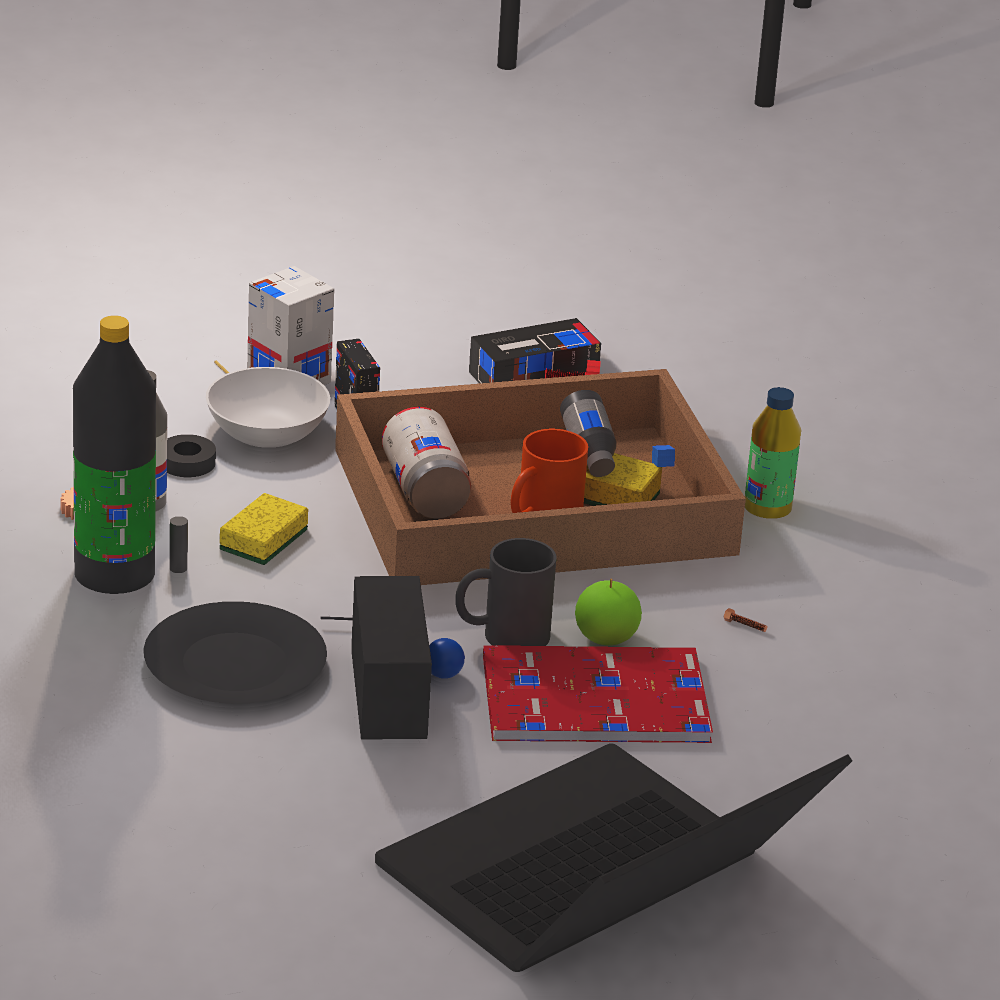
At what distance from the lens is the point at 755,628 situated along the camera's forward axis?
3.68 meters

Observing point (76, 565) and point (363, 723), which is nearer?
point (363, 723)

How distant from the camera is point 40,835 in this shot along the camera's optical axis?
3.30 metres

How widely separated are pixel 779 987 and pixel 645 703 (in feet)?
1.48

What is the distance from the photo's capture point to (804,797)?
3.22 metres

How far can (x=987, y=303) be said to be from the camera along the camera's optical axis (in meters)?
4.38

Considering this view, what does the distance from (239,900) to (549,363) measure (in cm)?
107.3

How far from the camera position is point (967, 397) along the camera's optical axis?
4161 millimetres

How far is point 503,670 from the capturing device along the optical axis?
3.57 meters

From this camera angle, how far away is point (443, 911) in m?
3.22

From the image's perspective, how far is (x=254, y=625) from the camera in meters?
3.62

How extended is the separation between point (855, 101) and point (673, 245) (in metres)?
0.57

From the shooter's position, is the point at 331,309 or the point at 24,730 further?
the point at 331,309

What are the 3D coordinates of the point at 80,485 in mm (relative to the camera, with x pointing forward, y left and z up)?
(3622, 449, 16)

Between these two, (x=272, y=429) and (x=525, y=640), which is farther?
(x=272, y=429)

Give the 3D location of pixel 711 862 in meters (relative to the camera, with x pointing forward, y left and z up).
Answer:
(3.248, -0.203, -0.348)

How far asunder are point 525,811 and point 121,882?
16.09 inches
